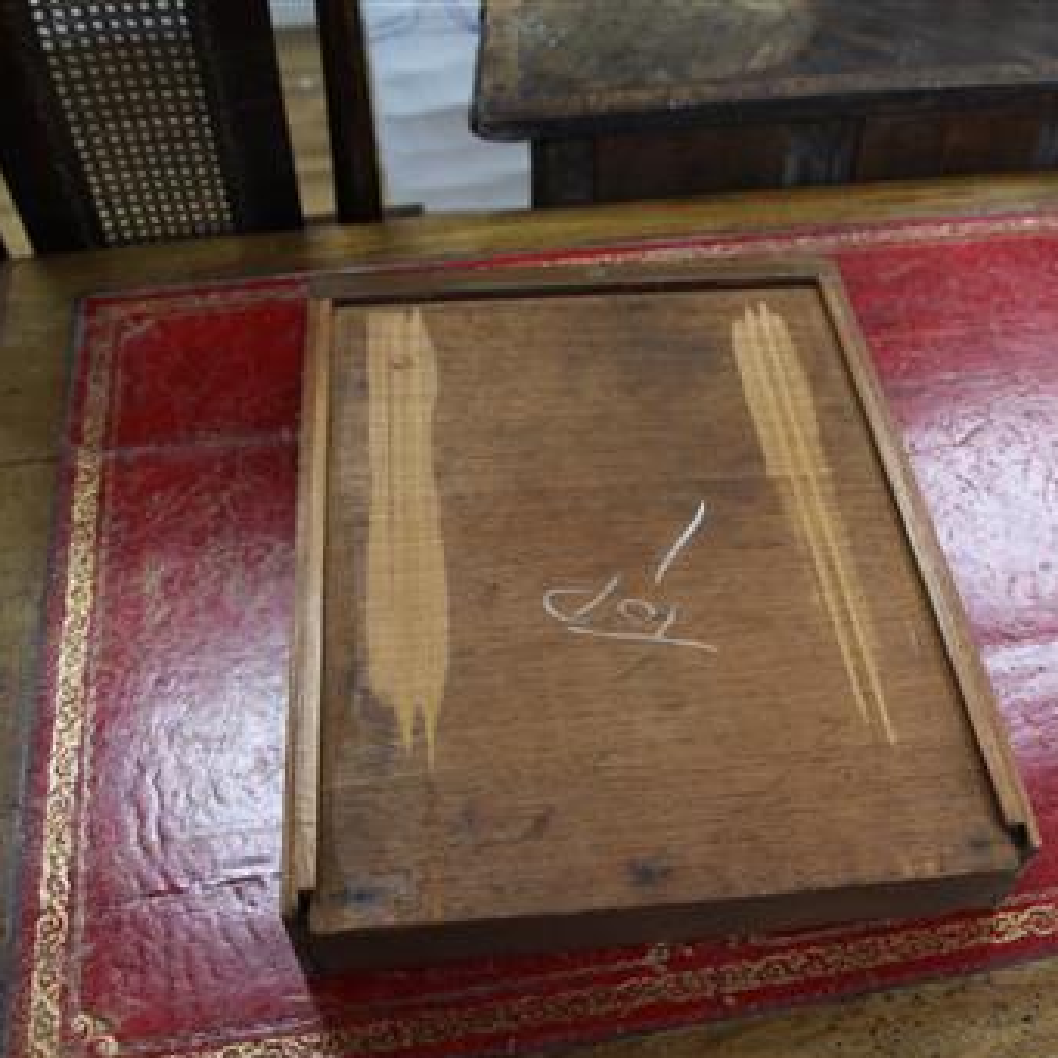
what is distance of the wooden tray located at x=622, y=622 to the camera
approx. 978 millimetres
